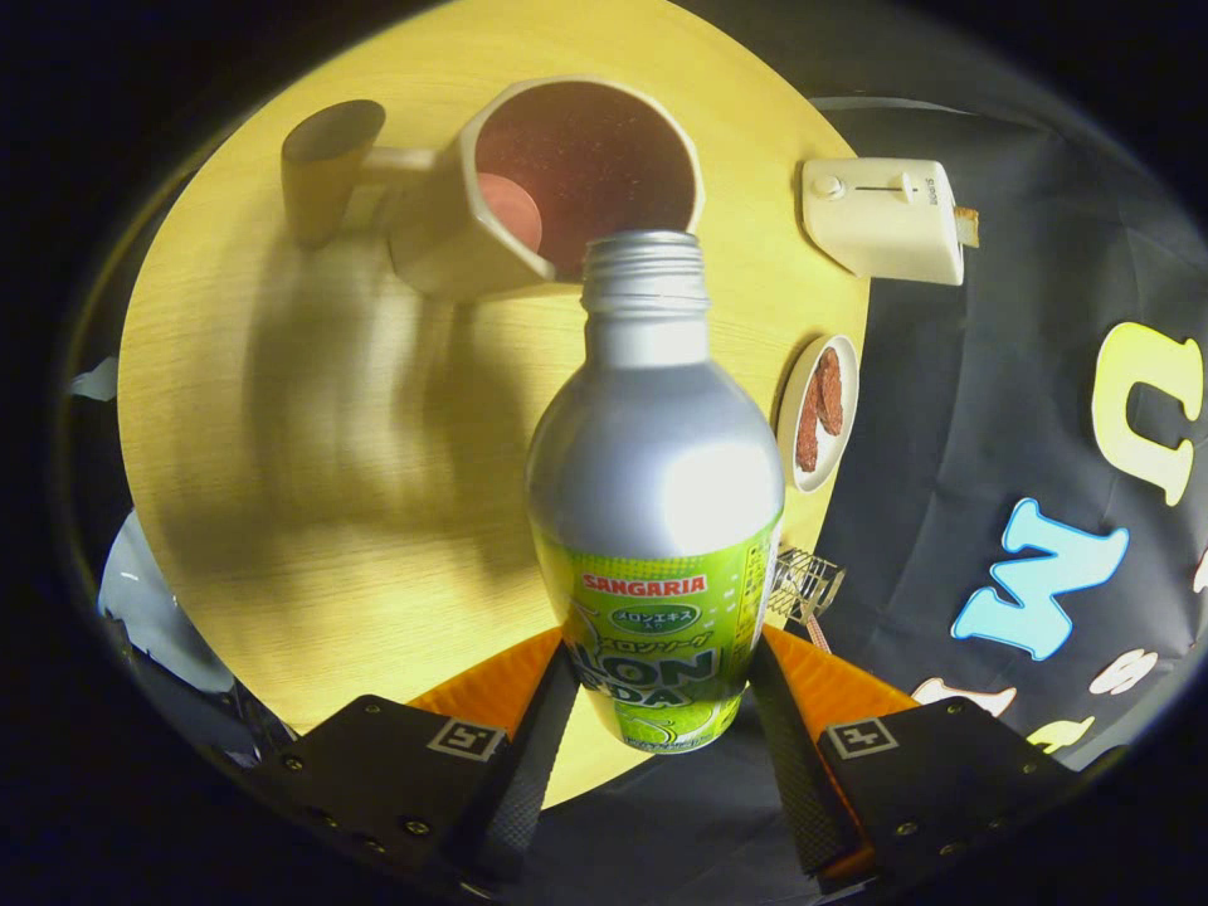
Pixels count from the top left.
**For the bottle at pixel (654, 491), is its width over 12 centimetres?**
no

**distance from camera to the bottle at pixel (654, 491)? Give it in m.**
It's 0.077 metres away.

